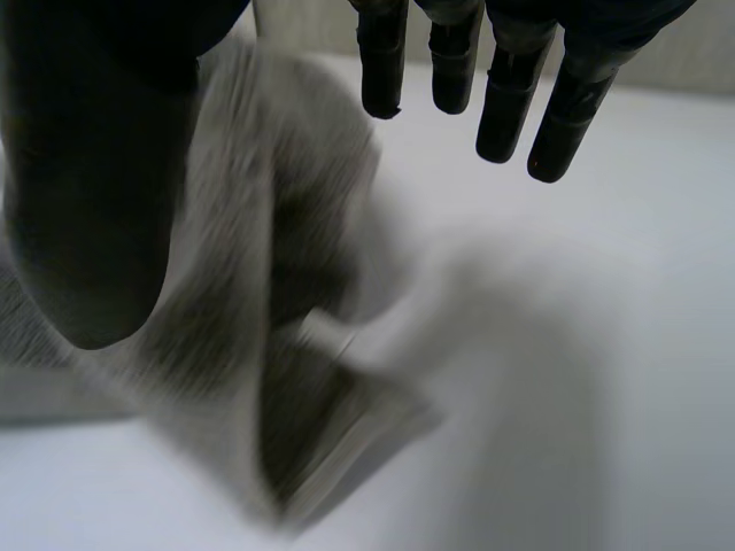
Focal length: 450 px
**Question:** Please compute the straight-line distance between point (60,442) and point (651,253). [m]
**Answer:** 0.411 metres

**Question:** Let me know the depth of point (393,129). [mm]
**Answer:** 474 millimetres

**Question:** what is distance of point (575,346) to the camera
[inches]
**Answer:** 11.0 inches

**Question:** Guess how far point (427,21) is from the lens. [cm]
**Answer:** 66.9 centimetres

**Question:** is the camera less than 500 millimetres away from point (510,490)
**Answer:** Yes

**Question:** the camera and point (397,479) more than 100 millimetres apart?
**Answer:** Yes

